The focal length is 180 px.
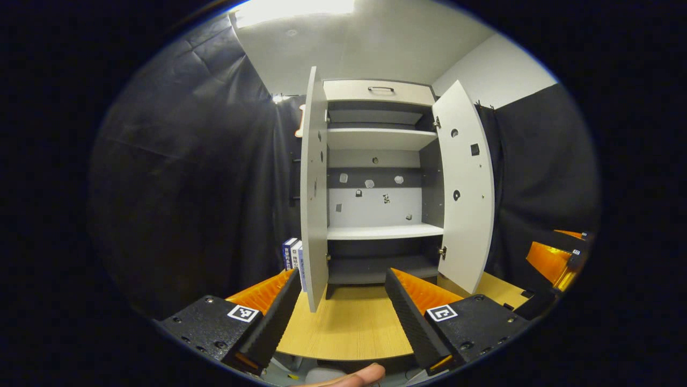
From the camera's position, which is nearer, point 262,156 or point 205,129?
point 205,129

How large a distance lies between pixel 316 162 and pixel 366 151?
464mm

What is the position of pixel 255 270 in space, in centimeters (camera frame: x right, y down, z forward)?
(-50.6, 49.0, 81.8)

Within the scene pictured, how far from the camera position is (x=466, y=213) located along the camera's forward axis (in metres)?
0.446

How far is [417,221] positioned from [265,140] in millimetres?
1047

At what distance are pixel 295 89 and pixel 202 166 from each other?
988 millimetres

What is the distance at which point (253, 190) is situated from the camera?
0.884m

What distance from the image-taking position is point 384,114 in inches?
27.75

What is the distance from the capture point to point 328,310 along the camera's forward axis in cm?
51.0

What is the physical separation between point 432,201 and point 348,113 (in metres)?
0.600

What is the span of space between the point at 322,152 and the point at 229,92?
2.064ft

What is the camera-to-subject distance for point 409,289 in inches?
4.28

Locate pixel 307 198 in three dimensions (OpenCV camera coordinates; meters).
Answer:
(-0.081, 0.006, 0.382)

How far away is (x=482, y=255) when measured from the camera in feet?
1.088

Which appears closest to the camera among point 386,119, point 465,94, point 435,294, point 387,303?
point 435,294

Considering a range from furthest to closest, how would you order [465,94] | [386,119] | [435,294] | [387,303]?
[386,119] > [387,303] > [465,94] > [435,294]

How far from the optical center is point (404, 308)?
89mm

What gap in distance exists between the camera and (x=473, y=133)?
391 mm

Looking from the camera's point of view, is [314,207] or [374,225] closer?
[314,207]

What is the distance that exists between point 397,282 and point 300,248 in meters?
0.652

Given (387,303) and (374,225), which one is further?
(374,225)

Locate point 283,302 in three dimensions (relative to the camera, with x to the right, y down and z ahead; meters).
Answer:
(-0.042, 0.085, 0.094)

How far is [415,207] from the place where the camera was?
0.852m
